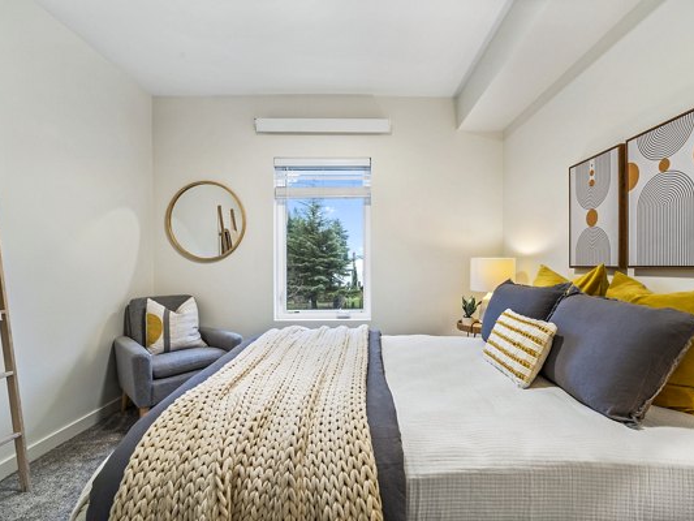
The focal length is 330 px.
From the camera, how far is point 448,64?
2.61 m

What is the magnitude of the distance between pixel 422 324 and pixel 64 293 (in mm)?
2778

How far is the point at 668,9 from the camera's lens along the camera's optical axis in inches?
56.1

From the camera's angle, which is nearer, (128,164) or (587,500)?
(587,500)

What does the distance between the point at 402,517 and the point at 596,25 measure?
236 cm

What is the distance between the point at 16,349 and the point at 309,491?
211cm

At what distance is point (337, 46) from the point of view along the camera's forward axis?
2417 mm

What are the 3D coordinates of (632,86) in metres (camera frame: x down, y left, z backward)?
(-0.89, -1.46, -1.64)

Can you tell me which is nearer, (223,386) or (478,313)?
(223,386)

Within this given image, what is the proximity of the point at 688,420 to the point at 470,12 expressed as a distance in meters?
2.32

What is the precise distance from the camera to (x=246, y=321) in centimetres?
323

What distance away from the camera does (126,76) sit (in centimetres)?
288

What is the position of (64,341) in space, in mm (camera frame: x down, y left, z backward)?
(535, 1851, -2282)

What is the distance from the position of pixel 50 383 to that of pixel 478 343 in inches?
107

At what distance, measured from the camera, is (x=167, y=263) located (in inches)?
127

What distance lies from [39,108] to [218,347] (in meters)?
1.97

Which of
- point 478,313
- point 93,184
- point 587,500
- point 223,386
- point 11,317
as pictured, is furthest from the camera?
point 478,313

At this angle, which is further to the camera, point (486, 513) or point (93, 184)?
point (93, 184)

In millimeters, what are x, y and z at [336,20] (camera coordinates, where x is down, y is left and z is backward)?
(-1545, 63, -2152)

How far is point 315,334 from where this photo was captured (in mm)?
2242

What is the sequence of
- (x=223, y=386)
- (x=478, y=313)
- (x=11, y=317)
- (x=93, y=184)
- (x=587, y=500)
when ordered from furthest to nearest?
(x=478, y=313) → (x=93, y=184) → (x=11, y=317) → (x=223, y=386) → (x=587, y=500)

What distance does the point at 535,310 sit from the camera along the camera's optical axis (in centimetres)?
161

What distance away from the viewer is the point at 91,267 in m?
2.50
